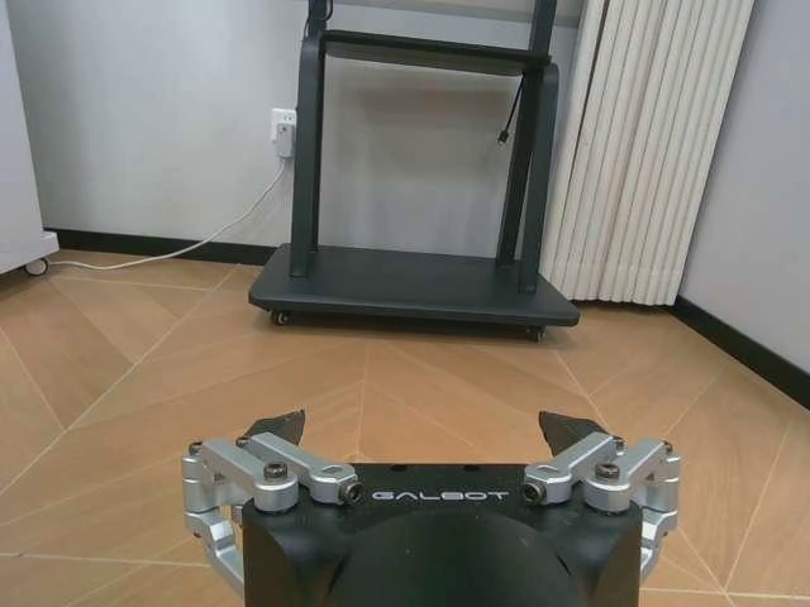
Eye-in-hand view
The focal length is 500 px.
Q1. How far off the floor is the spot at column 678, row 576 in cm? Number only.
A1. 0.0

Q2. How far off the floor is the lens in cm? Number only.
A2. 43.5

